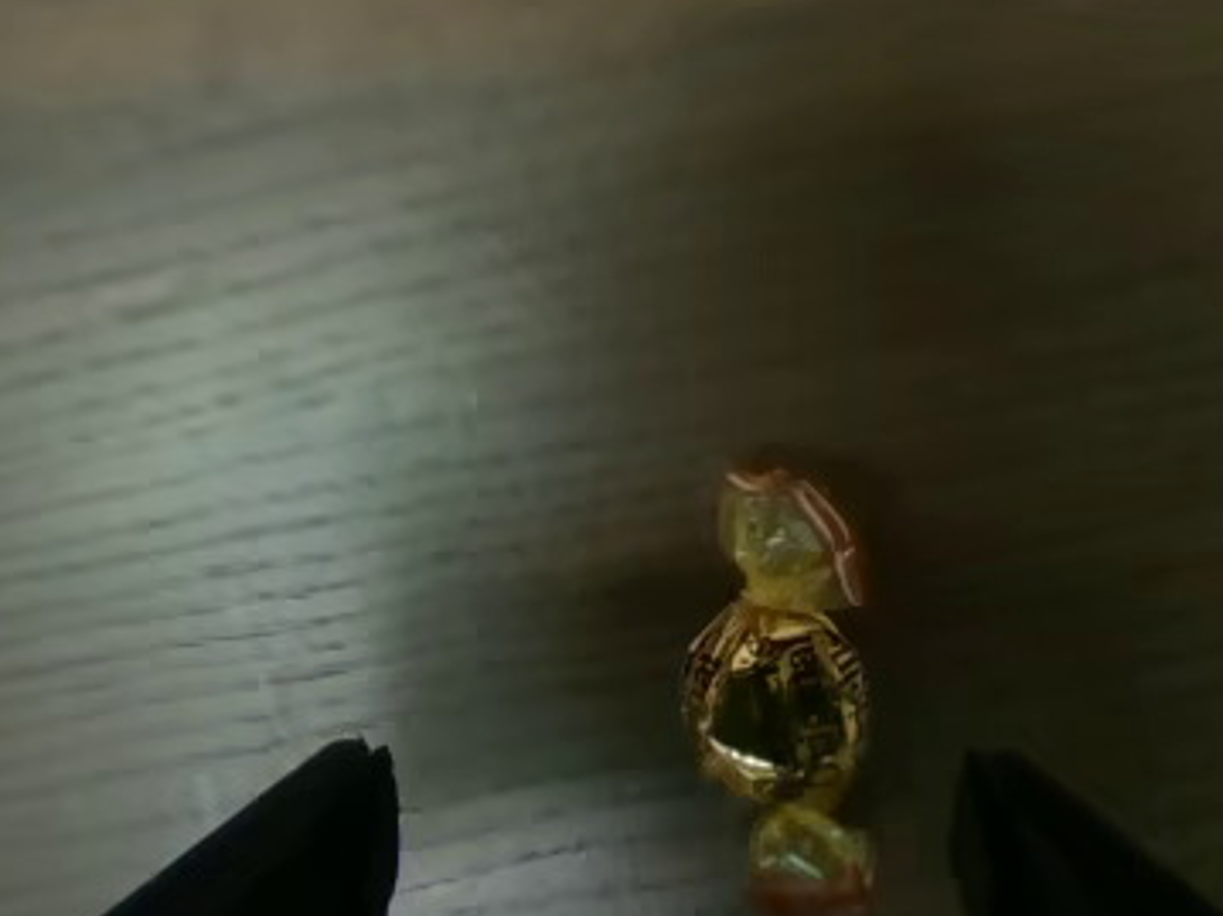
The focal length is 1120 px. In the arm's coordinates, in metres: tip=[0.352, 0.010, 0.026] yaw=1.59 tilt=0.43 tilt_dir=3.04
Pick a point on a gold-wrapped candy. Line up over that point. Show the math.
Gold-wrapped candy: pixel (775, 689)
Going straight down, the gripper lands at: (678, 649)
Gap right in the image ≈ 0.010 m
Gap up in the image ≈ -0.002 m
Image right, in the arm's axes = (cos(yaw), sin(yaw)) = (cos(1.59), sin(1.59)) = (-0.019, 1.000)
Image up, in the arm's axes = (-sin(yaw), cos(yaw)) = (-1.000, -0.019)
Move = gap right × image right + gap up × image up = 0.010 × (-0.019, 1.000) + (-0.002) × (-1.000, -0.019) = (0.002, 0.010) m
Target = tip + move = (0.352, 0.010) + (0.002, 0.010) = (0.354, 0.020) m
Length of the move = √(0.002² + 0.010²) = 0.010 m
Lined up to begin with (within 0.02 m)? 0.010 < 0.02, so yes
